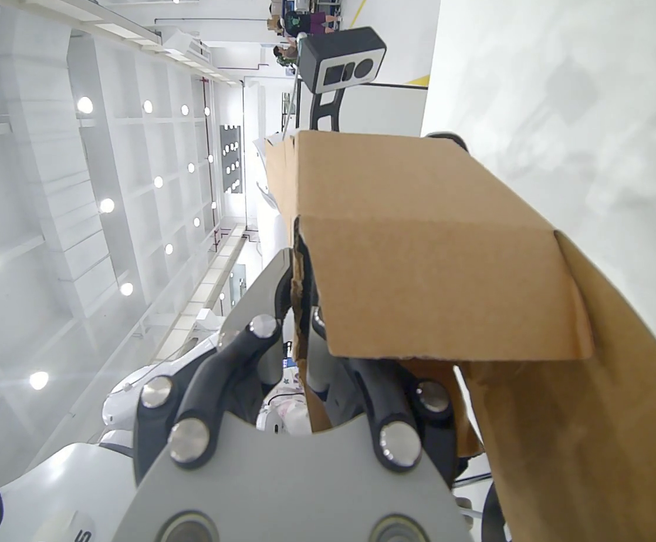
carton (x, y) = (425, 254)
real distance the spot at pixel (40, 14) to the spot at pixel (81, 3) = 52 cm
